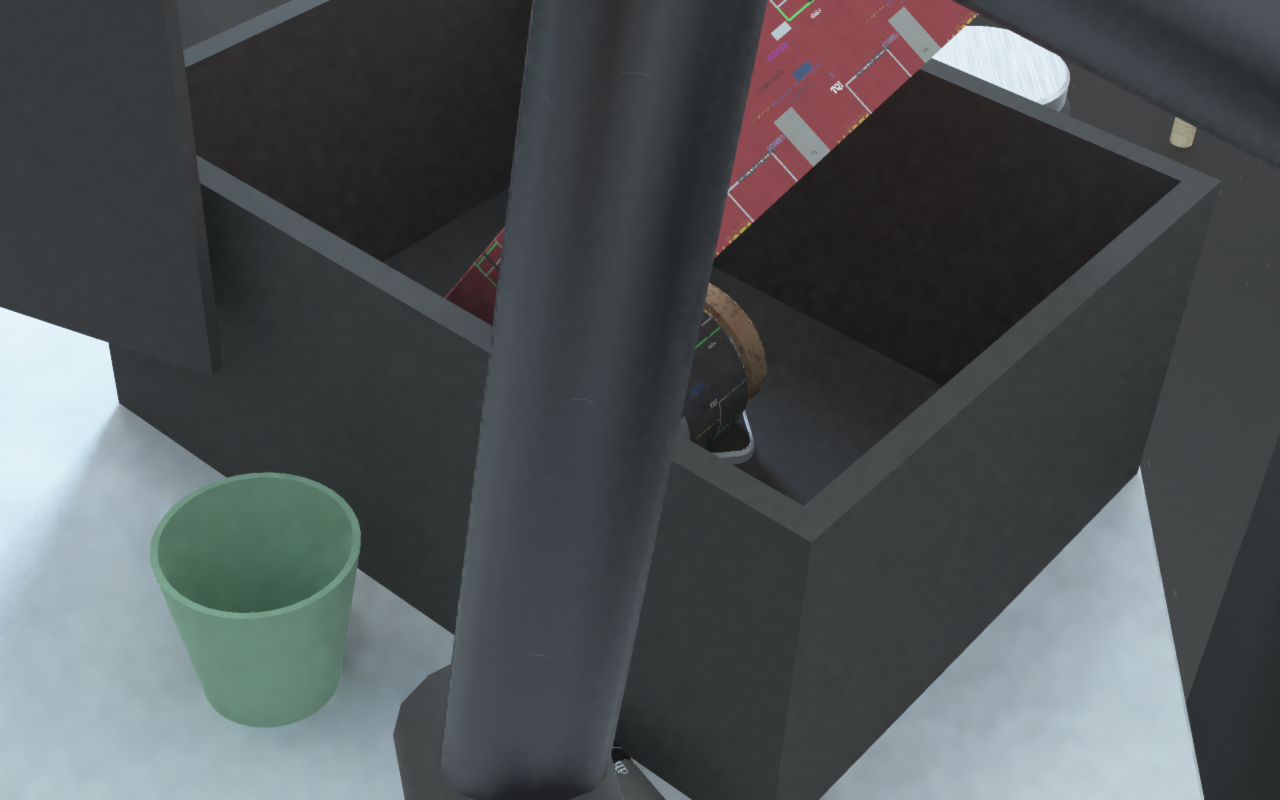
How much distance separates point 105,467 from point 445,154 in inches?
10.08

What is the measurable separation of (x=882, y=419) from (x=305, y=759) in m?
0.338

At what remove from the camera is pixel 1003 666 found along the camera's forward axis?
0.824 meters

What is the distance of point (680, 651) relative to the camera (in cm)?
71.6

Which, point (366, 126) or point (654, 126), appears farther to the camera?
point (366, 126)

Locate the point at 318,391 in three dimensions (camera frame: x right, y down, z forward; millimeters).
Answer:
(-136, -4, 799)

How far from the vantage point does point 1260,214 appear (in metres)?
2.264

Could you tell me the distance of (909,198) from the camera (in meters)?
0.919

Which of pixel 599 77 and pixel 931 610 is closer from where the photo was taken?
pixel 599 77

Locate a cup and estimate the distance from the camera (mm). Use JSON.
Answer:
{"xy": [254, 570], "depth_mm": 803}

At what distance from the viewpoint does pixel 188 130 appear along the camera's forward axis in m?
0.727

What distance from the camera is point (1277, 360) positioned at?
2.049 m

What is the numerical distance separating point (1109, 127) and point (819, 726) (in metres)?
1.818

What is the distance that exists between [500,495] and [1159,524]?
151.5cm

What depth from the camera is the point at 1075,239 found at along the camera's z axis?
2.839 feet

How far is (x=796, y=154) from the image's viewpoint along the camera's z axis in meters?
0.706

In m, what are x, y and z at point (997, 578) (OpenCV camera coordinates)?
(0.155, 0.077, 0.820)

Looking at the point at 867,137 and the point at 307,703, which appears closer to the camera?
the point at 307,703
